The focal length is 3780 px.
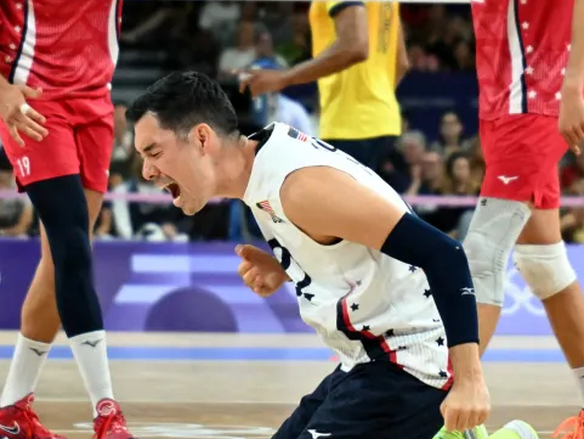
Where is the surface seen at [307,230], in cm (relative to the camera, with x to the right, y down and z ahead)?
(4, 3, 907)

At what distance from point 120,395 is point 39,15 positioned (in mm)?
4558

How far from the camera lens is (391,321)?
9417 mm

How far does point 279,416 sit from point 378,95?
3.89 metres

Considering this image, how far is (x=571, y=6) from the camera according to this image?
13.1 m

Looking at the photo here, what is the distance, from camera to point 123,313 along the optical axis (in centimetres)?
2796

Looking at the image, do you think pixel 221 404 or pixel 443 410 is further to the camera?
pixel 221 404

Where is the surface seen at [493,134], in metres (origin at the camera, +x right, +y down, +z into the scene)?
(0.69, -0.29, 12.95)

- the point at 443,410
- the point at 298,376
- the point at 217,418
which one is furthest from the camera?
the point at 298,376

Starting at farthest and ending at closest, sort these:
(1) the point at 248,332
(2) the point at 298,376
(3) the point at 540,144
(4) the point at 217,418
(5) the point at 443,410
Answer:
1. (1) the point at 248,332
2. (2) the point at 298,376
3. (4) the point at 217,418
4. (3) the point at 540,144
5. (5) the point at 443,410

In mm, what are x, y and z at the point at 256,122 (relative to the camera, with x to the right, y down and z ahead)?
(-317, -873, 34045)

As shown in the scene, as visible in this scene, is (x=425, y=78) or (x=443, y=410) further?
(x=425, y=78)

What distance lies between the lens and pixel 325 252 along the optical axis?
936 cm

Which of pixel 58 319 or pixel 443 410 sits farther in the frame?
pixel 58 319

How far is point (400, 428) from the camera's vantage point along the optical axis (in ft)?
30.6

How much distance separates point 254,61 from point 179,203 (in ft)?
83.4

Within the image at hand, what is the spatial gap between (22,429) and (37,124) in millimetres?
1047

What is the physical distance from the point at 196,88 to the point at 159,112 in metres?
0.16

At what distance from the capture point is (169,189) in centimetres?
956

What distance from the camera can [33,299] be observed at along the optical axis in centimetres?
1331

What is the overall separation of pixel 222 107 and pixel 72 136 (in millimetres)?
3878

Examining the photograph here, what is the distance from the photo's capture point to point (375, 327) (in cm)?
944

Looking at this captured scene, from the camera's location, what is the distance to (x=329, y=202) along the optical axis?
8822 millimetres
